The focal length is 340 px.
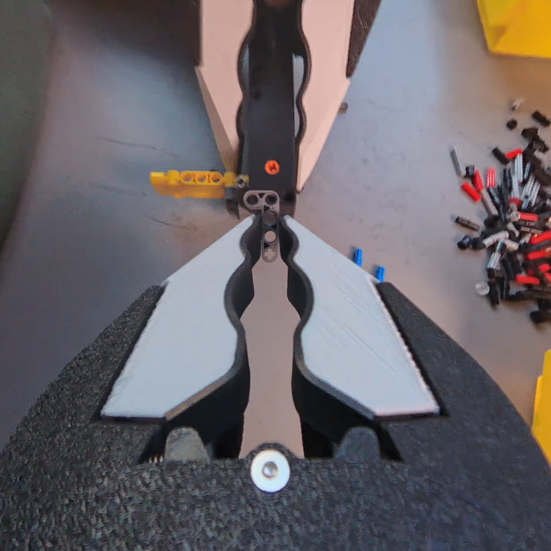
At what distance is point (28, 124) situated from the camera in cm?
21.3

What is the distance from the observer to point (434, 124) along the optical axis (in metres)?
0.262

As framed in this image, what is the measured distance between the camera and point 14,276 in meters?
0.202

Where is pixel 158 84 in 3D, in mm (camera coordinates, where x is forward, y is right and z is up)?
(244, -88, 145)

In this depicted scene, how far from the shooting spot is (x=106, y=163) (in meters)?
0.225

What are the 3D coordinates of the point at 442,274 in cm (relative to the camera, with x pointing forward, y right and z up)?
(23.2, 11.4, 0.3)

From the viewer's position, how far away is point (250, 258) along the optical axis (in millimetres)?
115

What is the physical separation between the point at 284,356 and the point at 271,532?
0.525 ft

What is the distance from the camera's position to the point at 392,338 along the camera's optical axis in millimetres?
81

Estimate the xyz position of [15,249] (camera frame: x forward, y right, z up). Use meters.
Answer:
(0.205, -0.158, 0.017)

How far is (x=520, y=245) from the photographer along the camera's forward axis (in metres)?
0.237

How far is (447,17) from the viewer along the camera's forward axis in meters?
0.294

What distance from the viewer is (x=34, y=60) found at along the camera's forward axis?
216 mm

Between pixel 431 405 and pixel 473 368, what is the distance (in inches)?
0.59
